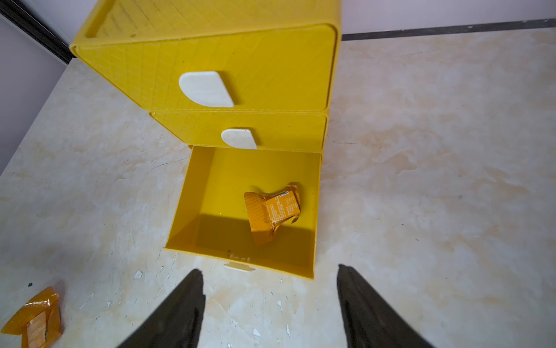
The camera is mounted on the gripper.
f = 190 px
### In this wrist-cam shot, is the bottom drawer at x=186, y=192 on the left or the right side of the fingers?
left

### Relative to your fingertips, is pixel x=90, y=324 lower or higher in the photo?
lower

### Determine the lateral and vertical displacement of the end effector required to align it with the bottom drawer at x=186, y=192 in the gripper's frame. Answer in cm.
left: 12.4 and down: 6.8

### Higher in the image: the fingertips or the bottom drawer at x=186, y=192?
the bottom drawer at x=186, y=192

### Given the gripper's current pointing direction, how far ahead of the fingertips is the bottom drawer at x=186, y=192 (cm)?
17.2

